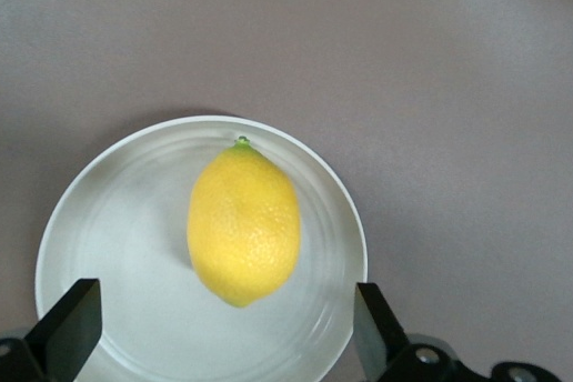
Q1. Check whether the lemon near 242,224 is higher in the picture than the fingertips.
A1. Yes.

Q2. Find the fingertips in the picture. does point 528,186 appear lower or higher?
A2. Point 528,186 is higher in the picture.

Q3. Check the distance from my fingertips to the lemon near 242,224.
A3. 5.6 centimetres away.

